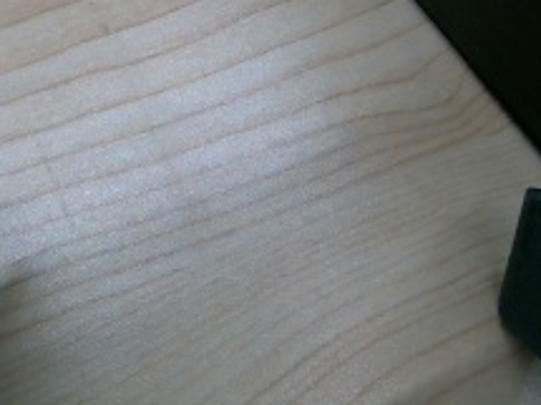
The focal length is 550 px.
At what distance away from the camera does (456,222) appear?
11.0 cm

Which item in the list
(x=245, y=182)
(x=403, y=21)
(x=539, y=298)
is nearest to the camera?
(x=539, y=298)

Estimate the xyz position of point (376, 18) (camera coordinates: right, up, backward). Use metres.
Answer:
(0.024, 0.042, -0.130)

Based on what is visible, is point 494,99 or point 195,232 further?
point 494,99

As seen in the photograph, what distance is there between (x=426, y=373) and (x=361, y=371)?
1.1 cm

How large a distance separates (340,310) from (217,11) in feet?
0.238

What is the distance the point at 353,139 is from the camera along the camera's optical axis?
0.378ft

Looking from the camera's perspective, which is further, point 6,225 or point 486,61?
point 486,61

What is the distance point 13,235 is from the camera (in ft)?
0.320

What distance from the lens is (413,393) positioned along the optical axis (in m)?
0.095

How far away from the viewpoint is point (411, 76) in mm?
124

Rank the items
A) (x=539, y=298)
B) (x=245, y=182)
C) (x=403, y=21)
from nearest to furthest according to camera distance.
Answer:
(x=539, y=298), (x=245, y=182), (x=403, y=21)

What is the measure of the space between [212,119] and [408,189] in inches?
1.65

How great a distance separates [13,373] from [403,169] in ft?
0.271

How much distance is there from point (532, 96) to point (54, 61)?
0.098 m

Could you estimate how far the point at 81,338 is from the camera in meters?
0.091

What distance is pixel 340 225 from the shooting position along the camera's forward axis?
0.350 feet

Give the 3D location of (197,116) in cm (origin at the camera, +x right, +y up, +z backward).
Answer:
(-1.5, 1.8, -11.3)

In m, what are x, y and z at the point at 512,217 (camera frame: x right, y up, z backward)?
(0.046, -0.003, -0.112)

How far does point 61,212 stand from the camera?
101 millimetres

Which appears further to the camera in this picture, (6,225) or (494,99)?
(494,99)

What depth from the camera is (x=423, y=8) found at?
13.1cm

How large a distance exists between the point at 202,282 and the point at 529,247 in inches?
2.08
